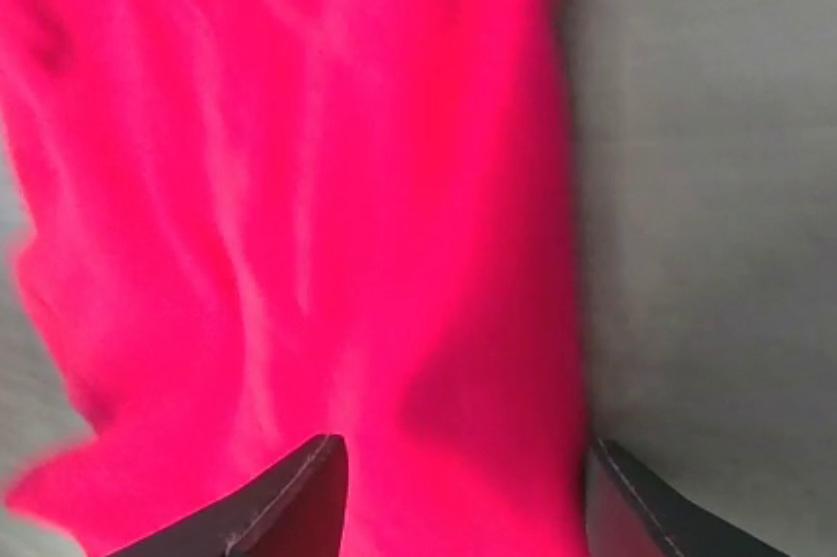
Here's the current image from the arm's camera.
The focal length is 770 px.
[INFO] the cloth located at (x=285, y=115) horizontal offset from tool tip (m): left 0.04
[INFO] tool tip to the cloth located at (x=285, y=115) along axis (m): 0.07
